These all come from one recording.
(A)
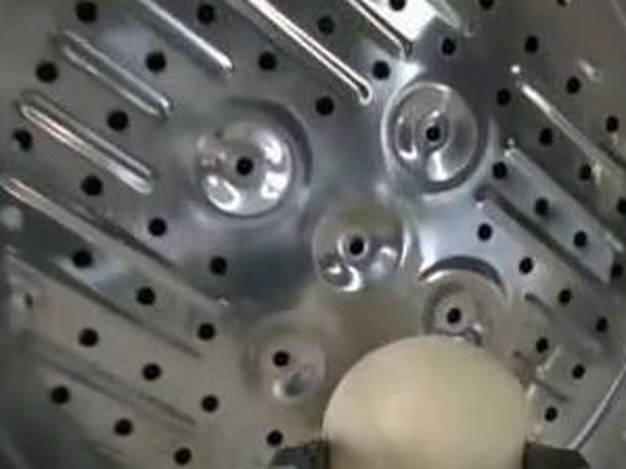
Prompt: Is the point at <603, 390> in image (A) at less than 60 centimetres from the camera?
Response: yep

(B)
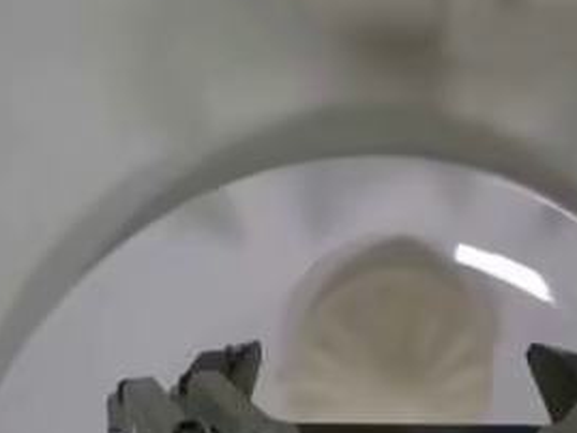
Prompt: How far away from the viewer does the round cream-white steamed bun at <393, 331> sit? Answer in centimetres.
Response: 28.1 centimetres

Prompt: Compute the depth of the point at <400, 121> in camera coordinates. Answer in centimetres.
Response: 29.3 centimetres

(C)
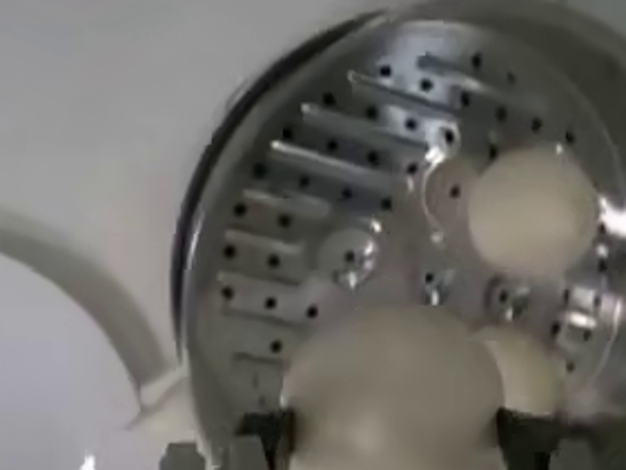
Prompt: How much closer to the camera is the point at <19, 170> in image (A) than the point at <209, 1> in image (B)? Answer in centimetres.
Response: 5.8 centimetres

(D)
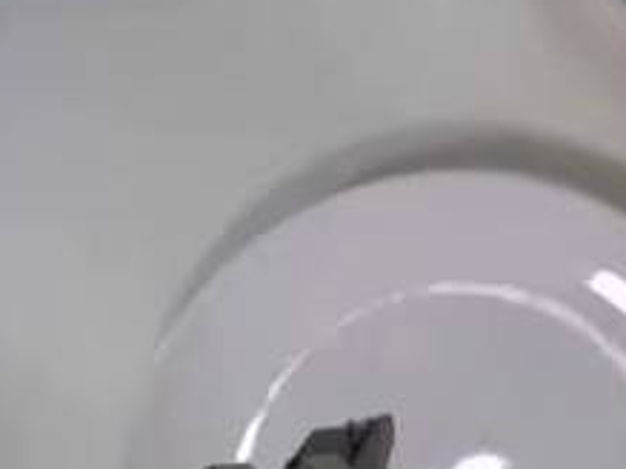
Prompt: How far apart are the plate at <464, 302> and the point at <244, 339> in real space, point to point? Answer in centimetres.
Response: 10.3 centimetres

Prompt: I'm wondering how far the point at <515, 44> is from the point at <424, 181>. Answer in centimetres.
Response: 8.7 centimetres

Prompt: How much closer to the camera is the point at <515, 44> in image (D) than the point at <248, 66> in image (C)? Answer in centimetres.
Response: 7.6 centimetres

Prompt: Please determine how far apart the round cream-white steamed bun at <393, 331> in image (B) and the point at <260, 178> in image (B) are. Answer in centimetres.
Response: 8.2 centimetres

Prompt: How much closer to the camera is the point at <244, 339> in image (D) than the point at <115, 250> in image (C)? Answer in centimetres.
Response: 7.2 centimetres

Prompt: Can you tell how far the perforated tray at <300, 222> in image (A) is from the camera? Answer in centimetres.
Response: 25.6 centimetres

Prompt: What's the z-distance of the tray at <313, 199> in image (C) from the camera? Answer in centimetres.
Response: 39.8 centimetres

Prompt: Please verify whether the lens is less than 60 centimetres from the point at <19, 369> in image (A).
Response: yep

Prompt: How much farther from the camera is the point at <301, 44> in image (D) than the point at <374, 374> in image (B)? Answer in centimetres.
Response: 17.7 centimetres

